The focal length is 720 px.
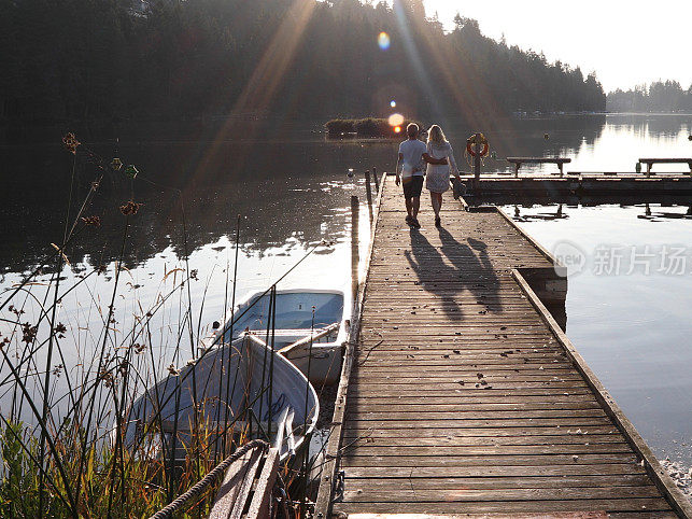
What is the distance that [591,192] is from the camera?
26.4 metres

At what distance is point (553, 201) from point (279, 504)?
78.4ft

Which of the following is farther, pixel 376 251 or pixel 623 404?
pixel 376 251

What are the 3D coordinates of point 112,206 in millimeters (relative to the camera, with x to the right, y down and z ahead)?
(-8016, -1830, 24884)

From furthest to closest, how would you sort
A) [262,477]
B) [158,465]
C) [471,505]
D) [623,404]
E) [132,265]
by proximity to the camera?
[132,265] → [623,404] → [158,465] → [471,505] → [262,477]

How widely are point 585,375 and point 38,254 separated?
47.6 ft

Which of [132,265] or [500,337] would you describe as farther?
[132,265]

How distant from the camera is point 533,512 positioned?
4.22 m

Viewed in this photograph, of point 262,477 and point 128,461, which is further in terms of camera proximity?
point 128,461

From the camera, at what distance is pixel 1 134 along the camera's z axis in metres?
66.7

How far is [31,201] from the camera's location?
2599cm

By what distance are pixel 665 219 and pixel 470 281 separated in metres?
15.9

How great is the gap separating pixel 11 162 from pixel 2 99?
40.7 metres

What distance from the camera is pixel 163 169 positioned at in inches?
1414

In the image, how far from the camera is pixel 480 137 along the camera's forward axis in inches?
808

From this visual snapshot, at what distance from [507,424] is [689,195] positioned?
24.1 m

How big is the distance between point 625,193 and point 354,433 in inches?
938

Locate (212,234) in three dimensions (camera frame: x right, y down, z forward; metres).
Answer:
(-3.71, -0.70, 20.10)

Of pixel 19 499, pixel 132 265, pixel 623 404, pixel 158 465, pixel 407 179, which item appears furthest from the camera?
pixel 132 265

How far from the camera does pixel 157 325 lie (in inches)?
458

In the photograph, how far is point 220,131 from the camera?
243 feet

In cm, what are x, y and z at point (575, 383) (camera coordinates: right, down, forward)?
(196, 106, 612)

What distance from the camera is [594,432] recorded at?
5.21 metres
